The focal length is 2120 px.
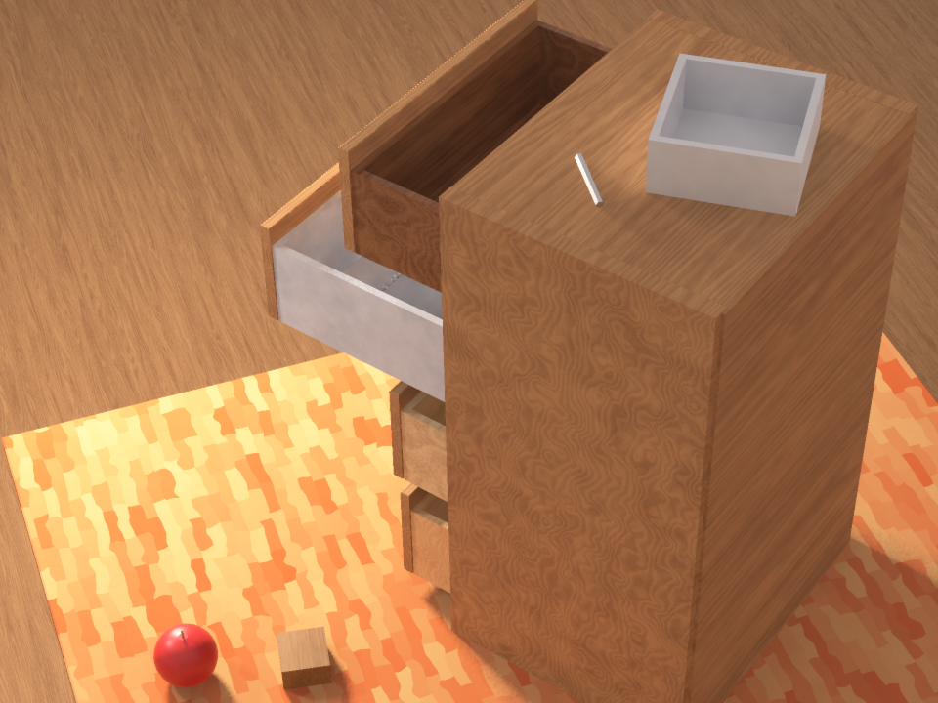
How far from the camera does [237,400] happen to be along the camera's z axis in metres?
2.55

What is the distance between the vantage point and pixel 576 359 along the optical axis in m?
1.90

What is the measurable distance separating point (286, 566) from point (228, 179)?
1994 mm

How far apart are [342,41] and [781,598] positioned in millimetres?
2610

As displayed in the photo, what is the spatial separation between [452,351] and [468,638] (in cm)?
40.9

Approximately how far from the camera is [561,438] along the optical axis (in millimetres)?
1974

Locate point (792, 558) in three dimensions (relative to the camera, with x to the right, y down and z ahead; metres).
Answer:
(0.336, 0.214, 2.204)

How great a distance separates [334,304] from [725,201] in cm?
44.8

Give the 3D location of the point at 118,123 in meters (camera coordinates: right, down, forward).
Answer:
(-0.722, -0.470, 4.381)

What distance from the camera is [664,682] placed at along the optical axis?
6.881ft

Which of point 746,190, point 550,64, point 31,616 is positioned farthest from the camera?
point 31,616

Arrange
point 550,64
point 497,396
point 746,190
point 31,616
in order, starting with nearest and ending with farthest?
point 746,190
point 497,396
point 550,64
point 31,616

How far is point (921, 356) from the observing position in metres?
3.82

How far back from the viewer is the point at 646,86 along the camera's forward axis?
200.3cm

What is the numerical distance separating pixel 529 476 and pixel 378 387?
0.56m

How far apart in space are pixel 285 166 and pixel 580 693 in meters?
2.24

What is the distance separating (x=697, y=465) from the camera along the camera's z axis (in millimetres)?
1878

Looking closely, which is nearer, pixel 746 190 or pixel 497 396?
pixel 746 190

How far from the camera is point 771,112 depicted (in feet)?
6.39

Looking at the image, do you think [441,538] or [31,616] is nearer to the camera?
[441,538]

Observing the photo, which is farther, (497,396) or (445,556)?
(445,556)

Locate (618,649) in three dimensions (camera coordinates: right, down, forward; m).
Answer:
(0.148, 0.297, 2.113)

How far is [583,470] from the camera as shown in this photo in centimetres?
198.1
